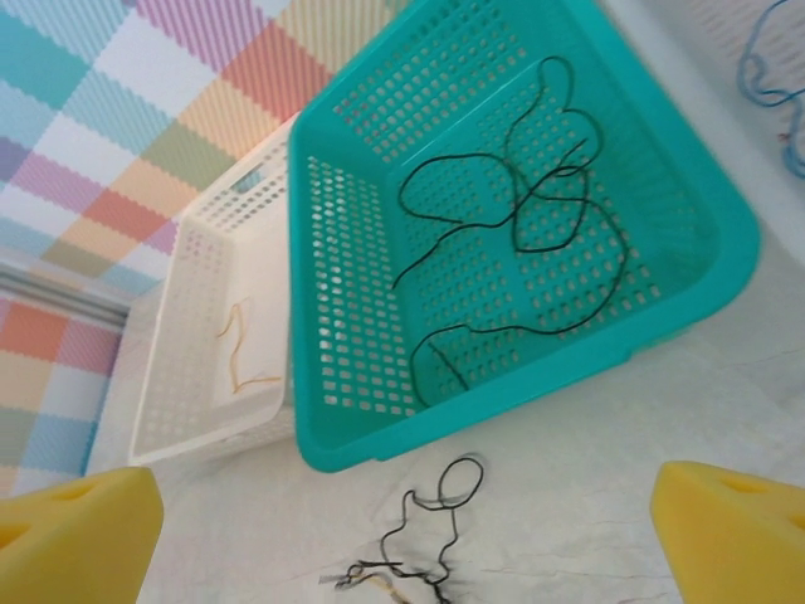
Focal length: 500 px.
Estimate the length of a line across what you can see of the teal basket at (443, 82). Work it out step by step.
Real size ≈ 26.4 cm
Opposite edges: (292, 276), (678, 115)
Size in the image = √((678 - 292)² + (276 - 115)²) = 418 px
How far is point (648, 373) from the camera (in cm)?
28.7
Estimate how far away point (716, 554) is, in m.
0.076
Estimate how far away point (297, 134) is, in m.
0.464
